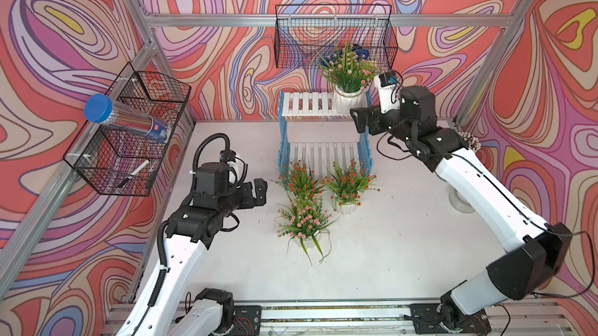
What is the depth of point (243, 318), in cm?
74.2
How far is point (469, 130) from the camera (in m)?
1.198
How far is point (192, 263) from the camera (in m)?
0.480
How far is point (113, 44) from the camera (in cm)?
79.0
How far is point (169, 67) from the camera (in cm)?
103.0
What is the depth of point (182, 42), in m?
0.978
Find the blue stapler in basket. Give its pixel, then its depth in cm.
(361, 52), 87.2 cm
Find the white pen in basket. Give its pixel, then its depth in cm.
(146, 162), 76.3 cm
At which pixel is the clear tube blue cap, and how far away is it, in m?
(99, 108), 0.638 m
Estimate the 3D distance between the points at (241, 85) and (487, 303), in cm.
102.2
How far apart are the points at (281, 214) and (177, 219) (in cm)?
34.5
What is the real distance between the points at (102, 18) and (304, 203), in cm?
74.1
